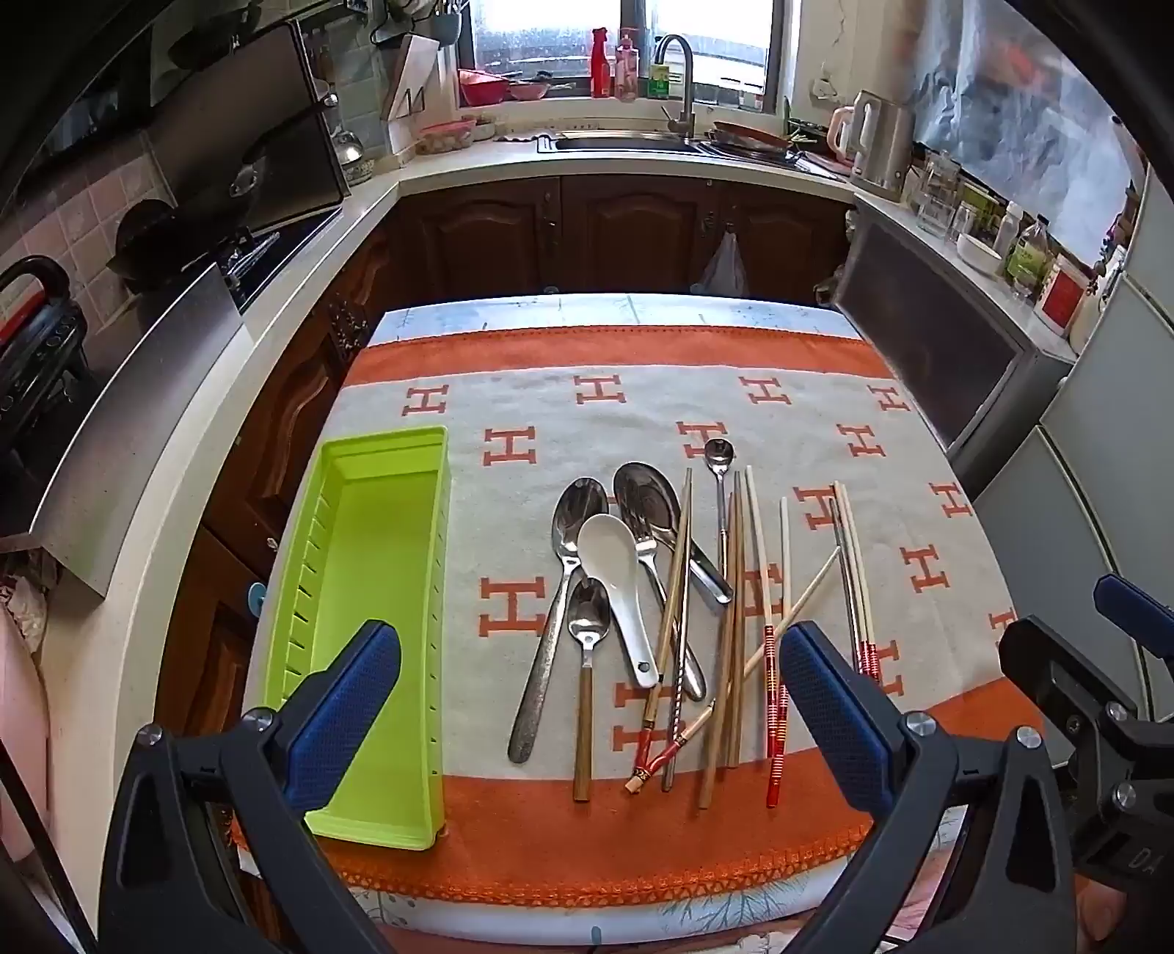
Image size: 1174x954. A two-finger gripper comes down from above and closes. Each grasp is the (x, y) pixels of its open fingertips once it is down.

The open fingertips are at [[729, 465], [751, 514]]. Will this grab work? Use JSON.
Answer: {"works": false, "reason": "misses"}

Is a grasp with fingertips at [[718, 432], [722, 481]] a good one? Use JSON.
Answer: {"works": true}

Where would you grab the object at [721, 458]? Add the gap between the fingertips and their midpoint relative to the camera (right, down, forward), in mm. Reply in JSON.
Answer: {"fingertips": [[693, 447], [743, 465]], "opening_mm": 47, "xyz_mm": [116, -37, 380]}

